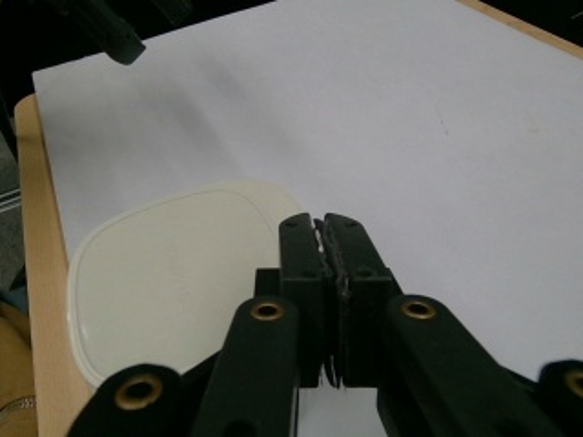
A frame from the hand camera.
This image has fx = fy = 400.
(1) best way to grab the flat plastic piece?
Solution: Open the jaws and pinch it by the rim
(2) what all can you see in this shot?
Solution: A black gripper, a flat off-white rounded plastic piece, and a white sheet on a wooden table.
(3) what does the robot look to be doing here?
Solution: Unclear, maybe about to pick something up
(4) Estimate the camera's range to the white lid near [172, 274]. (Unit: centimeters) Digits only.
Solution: 26.8
